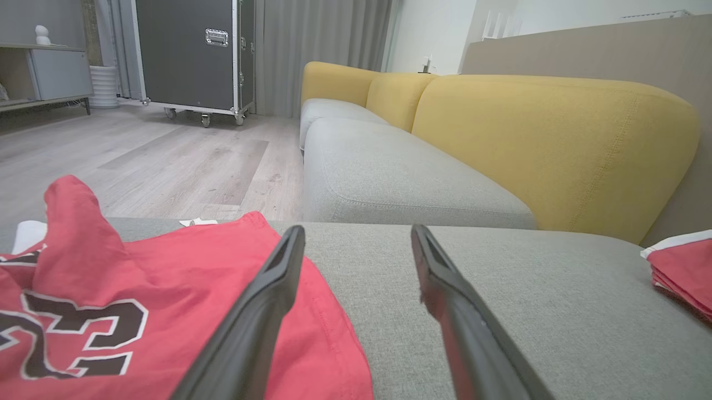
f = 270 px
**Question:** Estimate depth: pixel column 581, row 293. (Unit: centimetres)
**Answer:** 29.9 cm

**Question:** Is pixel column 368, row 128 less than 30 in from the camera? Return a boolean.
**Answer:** false

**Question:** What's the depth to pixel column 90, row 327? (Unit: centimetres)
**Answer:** 16.9 cm

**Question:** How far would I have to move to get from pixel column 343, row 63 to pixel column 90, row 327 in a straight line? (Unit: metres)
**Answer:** 3.544 m

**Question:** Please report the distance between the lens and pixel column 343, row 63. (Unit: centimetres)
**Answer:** 319.2 cm

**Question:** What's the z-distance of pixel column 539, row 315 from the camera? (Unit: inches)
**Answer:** 10.0 in

